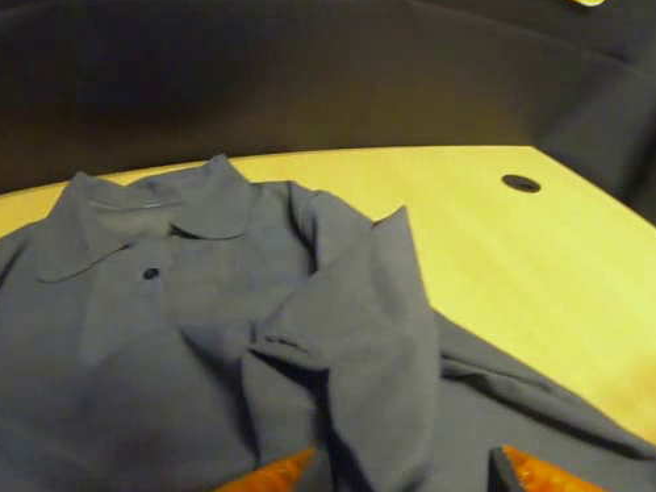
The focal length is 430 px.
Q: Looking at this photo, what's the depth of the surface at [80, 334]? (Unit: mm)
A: Roughly 269mm
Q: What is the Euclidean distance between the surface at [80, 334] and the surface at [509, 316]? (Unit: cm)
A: Roughly 33.4cm
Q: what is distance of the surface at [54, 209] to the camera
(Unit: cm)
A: Roughly 37.7cm
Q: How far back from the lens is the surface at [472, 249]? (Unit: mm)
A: Roughly 393mm
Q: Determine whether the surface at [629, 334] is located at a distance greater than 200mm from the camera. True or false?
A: True
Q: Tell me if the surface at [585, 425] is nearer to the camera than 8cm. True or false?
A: False
